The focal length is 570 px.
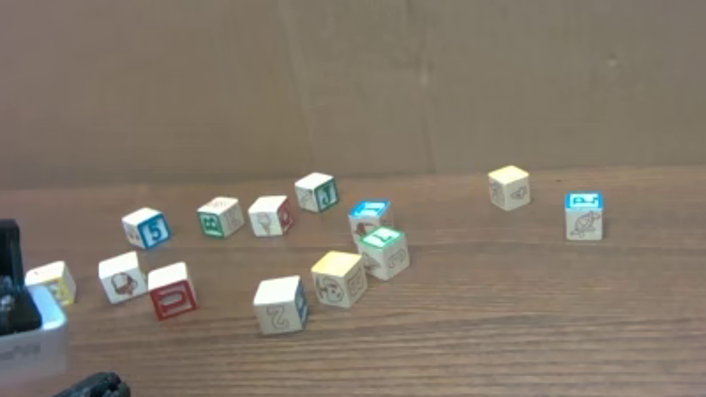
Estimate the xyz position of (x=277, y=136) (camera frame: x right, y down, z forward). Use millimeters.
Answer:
(-87, -75, 710)

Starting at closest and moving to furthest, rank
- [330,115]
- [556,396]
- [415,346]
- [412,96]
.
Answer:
[556,396]
[415,346]
[412,96]
[330,115]

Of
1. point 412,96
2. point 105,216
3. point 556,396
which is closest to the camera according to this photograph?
point 556,396

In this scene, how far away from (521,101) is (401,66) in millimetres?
134

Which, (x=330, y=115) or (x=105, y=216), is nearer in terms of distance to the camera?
(x=330, y=115)

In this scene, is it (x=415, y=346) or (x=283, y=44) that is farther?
(x=283, y=44)

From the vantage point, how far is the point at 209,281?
1.730 feet

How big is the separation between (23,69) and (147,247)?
14.62 inches

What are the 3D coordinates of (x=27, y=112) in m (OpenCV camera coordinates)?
(-0.441, -0.119, 0.847)

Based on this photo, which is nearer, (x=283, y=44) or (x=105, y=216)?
(x=283, y=44)

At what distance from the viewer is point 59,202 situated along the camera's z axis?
793 millimetres

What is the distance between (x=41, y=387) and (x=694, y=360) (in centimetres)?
43.9

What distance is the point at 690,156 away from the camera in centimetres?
54.9

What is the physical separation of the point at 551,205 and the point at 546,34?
0.171 meters

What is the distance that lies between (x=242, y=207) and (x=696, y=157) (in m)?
0.492

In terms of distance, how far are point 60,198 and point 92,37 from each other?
21.6 cm

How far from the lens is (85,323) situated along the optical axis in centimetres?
50.3

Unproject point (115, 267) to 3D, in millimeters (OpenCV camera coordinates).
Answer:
(-200, 59, 521)

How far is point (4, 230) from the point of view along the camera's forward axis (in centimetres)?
27.7

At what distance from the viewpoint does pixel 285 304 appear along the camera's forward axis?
16.71 inches

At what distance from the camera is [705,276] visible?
39.1 cm

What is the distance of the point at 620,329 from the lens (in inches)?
14.25

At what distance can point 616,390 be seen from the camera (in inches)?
12.44
